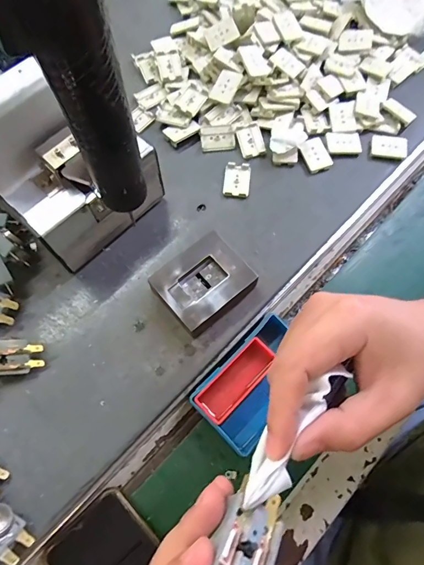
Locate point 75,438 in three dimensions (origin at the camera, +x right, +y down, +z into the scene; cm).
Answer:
(-11.6, 13.2, 32.6)

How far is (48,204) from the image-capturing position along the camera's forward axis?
0.318m

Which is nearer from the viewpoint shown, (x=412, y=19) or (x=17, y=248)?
(x=17, y=248)

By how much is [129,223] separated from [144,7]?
33.2 centimetres

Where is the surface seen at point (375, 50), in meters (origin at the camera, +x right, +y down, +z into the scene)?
(0.199, -0.282, 0.466)

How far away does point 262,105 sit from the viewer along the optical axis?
0.431 meters

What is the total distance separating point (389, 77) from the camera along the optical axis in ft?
1.481

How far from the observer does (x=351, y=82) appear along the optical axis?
447 mm

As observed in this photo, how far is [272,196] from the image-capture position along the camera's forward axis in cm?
41.1

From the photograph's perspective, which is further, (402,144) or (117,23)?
(117,23)

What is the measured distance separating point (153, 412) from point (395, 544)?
24.3cm

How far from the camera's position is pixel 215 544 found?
16.6 cm

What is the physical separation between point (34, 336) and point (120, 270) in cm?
10.0

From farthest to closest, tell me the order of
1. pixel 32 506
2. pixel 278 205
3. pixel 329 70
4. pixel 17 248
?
pixel 329 70
pixel 278 205
pixel 17 248
pixel 32 506

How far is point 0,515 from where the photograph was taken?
0.938ft

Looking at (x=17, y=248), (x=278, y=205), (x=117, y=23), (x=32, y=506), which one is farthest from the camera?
(x=117, y=23)

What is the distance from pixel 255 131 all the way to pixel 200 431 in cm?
32.3

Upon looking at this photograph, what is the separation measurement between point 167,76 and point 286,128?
15.6 cm

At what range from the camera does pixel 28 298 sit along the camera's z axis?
37.4cm

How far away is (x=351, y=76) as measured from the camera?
1.459 ft

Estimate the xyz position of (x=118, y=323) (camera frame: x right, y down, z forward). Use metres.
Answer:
(-0.088, 0.039, 0.362)

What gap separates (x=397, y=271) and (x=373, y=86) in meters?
0.220

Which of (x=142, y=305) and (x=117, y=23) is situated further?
(x=117, y=23)
